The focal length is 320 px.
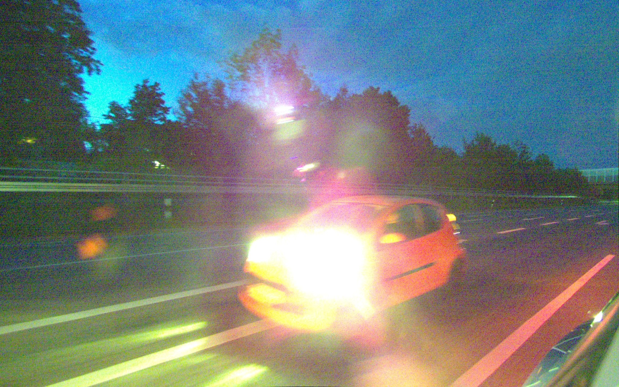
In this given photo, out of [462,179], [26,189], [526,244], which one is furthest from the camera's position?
[462,179]

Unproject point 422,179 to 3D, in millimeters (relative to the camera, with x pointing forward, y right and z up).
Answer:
(34494, 12580, 1120)

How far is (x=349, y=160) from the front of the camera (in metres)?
29.8

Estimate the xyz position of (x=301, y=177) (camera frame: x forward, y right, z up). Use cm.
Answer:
(2277, -24, 83)

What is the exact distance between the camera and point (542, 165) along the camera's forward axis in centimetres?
6900

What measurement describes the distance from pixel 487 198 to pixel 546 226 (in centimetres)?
2210

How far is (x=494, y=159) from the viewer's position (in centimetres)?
4785

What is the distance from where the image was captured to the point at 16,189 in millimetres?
10473

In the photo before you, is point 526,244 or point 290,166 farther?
point 290,166

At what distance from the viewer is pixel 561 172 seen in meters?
72.1

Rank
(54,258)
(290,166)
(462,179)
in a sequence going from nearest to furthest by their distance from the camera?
1. (54,258)
2. (290,166)
3. (462,179)

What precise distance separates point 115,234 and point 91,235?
687 millimetres

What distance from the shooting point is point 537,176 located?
55943mm

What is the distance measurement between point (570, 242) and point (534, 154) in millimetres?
60141

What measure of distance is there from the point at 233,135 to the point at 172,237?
10.3 m

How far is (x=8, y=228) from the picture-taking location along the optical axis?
9.47 m

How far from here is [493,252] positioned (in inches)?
330

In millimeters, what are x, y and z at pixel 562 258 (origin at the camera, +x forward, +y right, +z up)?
(7807, 6259, -1601)

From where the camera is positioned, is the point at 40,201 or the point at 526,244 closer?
the point at 526,244

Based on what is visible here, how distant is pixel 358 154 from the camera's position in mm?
26264

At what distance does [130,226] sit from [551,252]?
514 inches

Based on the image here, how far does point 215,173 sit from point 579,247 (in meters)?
16.4

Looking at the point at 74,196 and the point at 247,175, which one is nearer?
the point at 74,196
